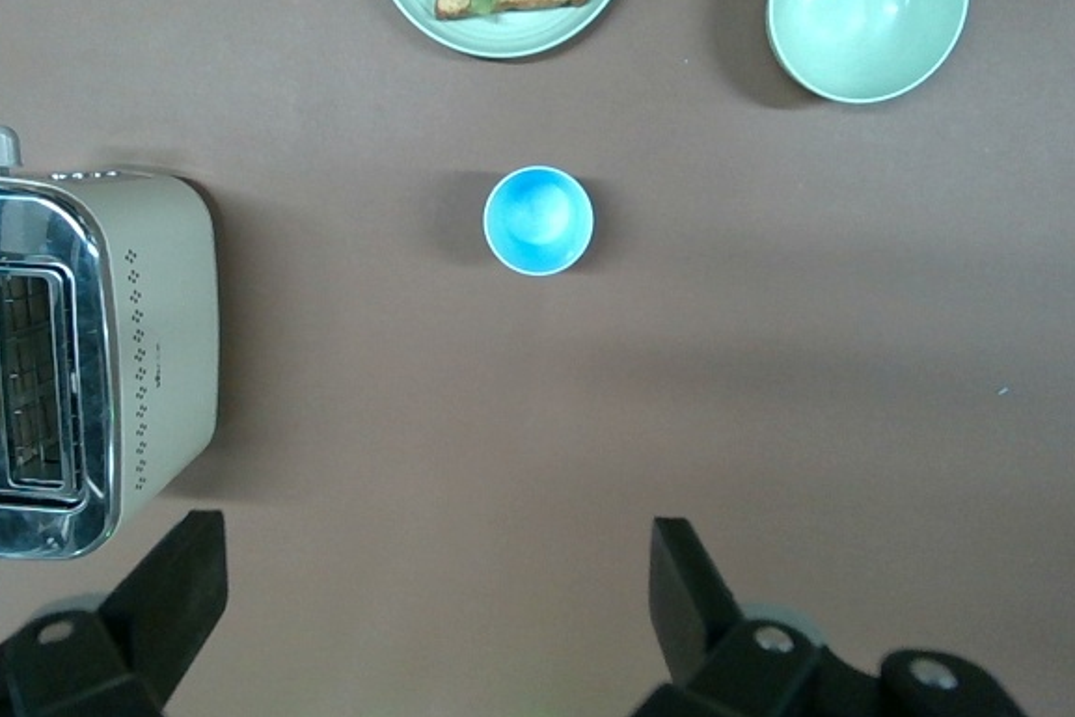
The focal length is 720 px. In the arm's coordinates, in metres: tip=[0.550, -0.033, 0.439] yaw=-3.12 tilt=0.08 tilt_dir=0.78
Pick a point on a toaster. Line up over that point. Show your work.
Toaster: at (82, 270)
Spot straight below the gripper: (503, 282)
Offset right in the picture ≈ -0.248 m
Offset up in the picture ≈ 0.036 m
Picture right, in the arm's axes = (cos(yaw), sin(yaw)) = (cos(-3.12), sin(-3.12)) = (-1.000, -0.022)
Picture up, in the arm's axes = (-sin(yaw), cos(yaw)) = (0.022, -1.000)
Move = offset right * picture right + offset up * picture up = -0.248 * (-1.000, -0.022) + 0.036 * (0.022, -1.000) = (0.249, -0.031) m
Goal = tip + move = (0.550, -0.033) + (0.249, -0.031) = (0.799, -0.064) m
Length of the move = sqrt(0.249^2 + (-0.031)^2) = 0.251 m
Lined up before the move (within 0.02 m)? 0.251 >= 0.02, so no
